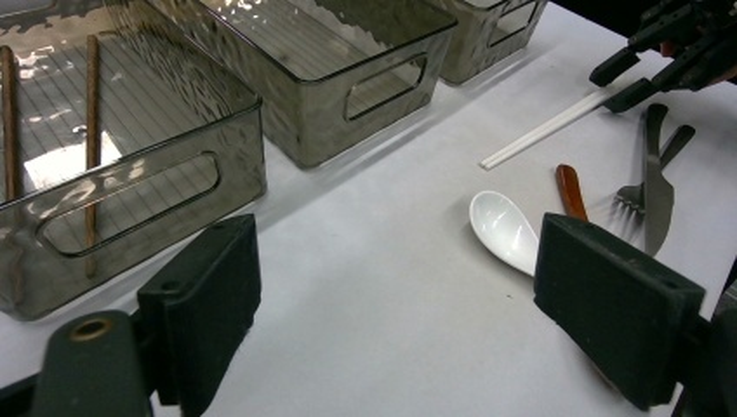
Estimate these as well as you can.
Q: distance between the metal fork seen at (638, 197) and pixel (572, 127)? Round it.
~9cm
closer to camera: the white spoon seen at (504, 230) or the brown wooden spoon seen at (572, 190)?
the white spoon
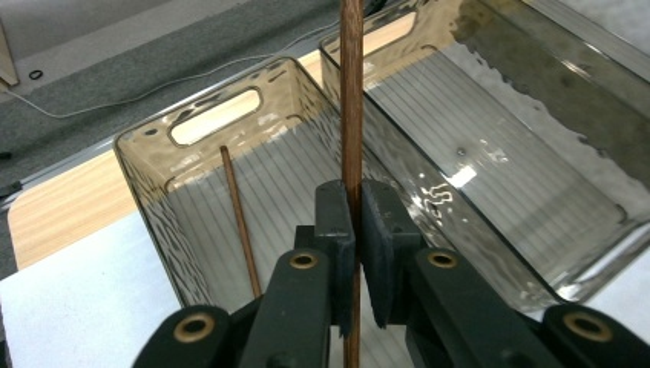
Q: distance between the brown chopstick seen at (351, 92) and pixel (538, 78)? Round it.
~28cm
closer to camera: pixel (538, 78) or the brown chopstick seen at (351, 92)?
the brown chopstick seen at (351, 92)
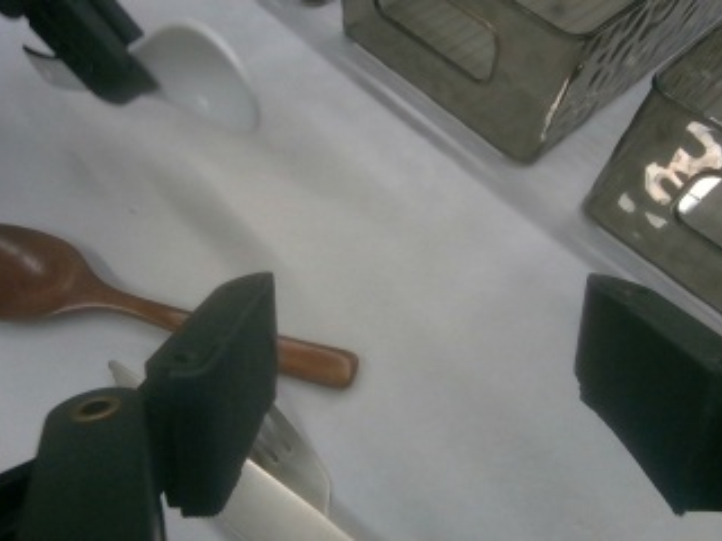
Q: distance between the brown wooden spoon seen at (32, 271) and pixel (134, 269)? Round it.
~4cm
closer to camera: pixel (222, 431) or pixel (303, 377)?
pixel (222, 431)
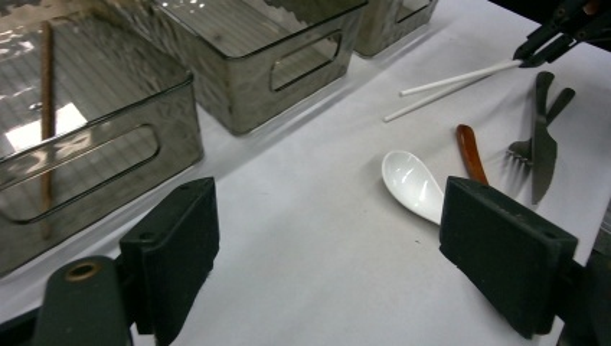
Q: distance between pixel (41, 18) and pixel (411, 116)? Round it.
~39cm
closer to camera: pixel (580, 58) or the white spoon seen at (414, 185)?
the white spoon seen at (414, 185)
